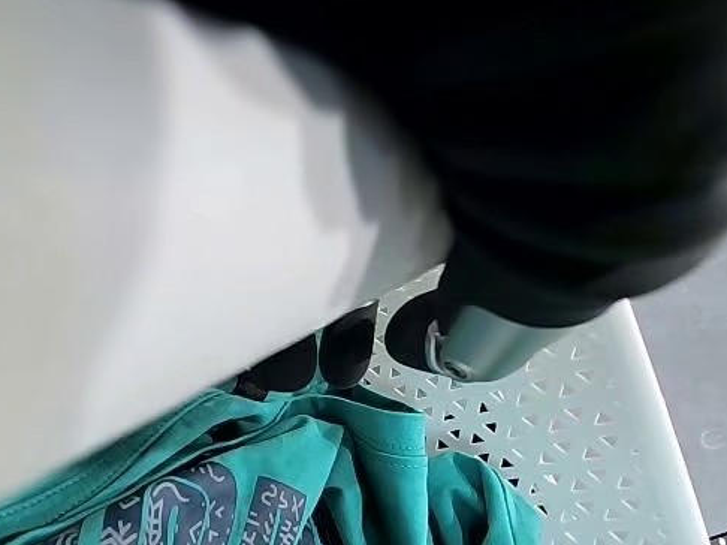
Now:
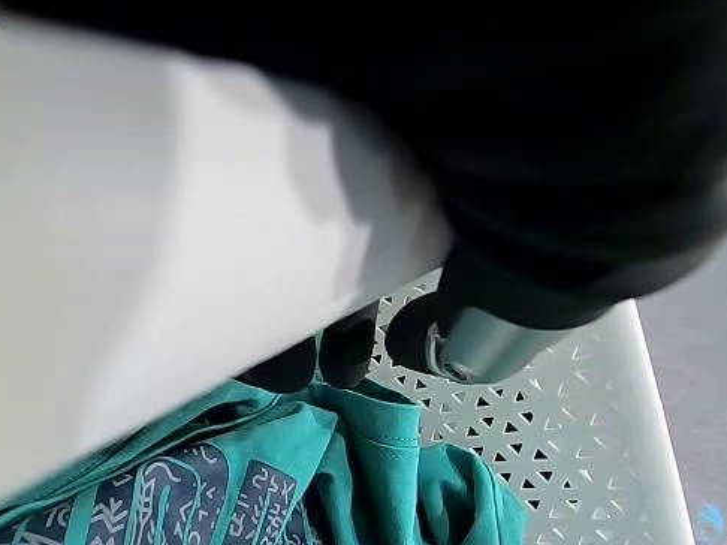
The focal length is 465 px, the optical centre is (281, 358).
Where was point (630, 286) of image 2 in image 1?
on the gripper
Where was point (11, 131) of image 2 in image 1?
out of view
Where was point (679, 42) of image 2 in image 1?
on the gripper
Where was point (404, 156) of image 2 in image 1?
on the gripper
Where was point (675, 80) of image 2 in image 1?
on the gripper
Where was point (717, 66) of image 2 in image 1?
on the gripper
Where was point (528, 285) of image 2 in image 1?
on the gripper
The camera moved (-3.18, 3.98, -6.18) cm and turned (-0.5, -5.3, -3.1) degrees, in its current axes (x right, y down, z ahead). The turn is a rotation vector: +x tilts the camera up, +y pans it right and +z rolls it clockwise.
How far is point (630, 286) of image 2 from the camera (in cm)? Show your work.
Match in image 1: it moves with the camera, so can't triangulate
Estimated depth ≈ 6.8 cm
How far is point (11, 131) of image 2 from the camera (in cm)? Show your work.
Match in image 1: out of view, so can't triangulate
Estimated depth ≈ 4.0 cm
